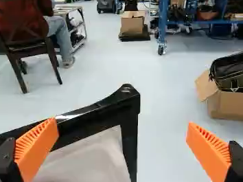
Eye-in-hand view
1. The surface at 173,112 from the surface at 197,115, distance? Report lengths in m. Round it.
0.18
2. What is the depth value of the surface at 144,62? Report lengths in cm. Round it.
206
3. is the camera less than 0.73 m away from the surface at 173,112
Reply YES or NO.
NO
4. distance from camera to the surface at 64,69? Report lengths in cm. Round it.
204
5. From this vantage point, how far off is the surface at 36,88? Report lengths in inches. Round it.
68
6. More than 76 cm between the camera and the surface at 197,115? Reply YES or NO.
YES
